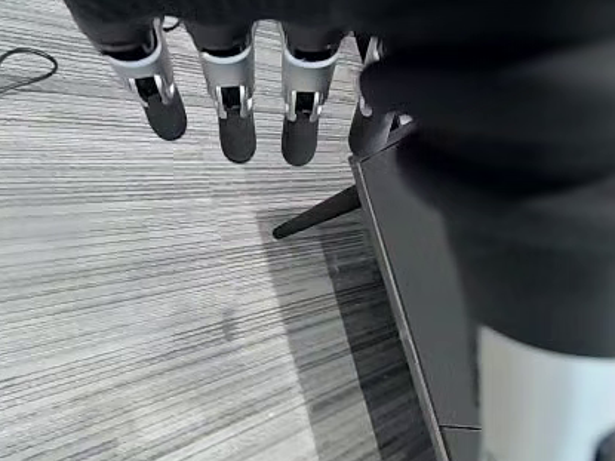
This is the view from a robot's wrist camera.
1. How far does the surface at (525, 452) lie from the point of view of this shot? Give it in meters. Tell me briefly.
I'd estimate 0.080 metres.
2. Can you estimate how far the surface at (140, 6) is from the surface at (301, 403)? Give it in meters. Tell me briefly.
Close to 0.745 metres.
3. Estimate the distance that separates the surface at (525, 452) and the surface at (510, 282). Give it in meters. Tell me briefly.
It's about 0.036 metres.
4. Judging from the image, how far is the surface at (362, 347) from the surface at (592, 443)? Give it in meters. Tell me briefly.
~0.828 metres
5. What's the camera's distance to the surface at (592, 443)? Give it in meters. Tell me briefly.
Looks like 0.072 metres.
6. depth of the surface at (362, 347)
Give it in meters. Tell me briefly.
It's roughly 0.876 metres from the lens.
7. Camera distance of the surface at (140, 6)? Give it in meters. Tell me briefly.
Depth: 0.077 metres.
